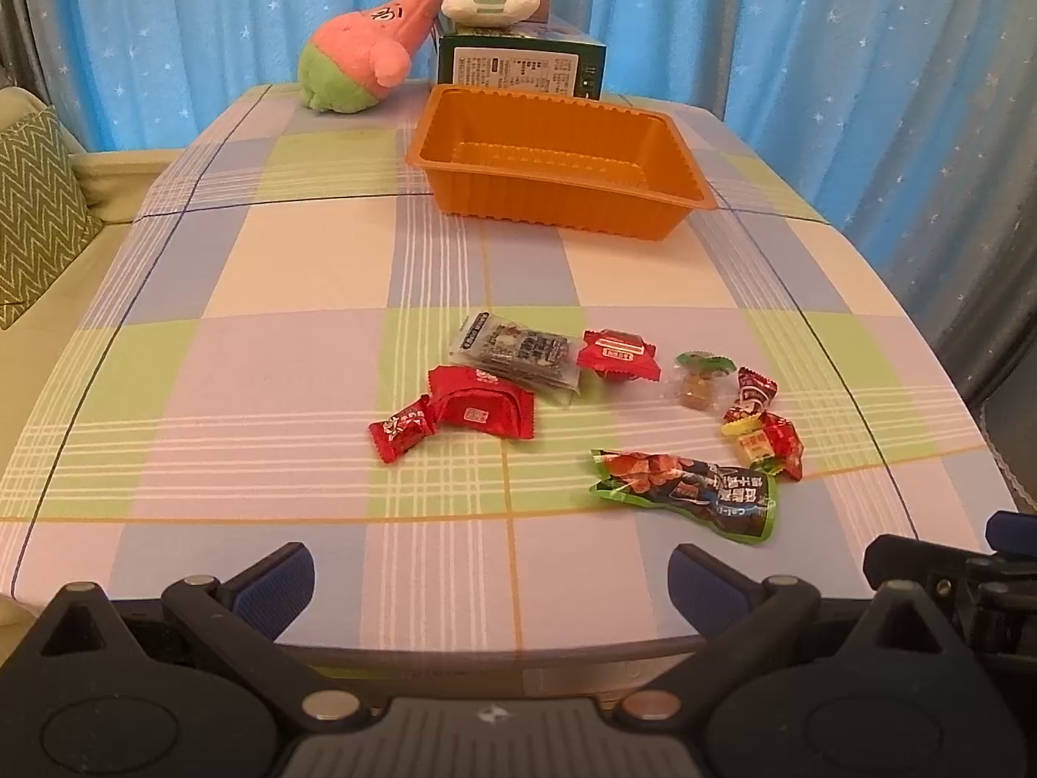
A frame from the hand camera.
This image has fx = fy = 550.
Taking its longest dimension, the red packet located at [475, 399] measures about 2.5 inches.
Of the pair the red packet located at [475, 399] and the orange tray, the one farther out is the orange tray.
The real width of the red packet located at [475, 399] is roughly 1.3 inches.
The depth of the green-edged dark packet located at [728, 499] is 11.5 inches.
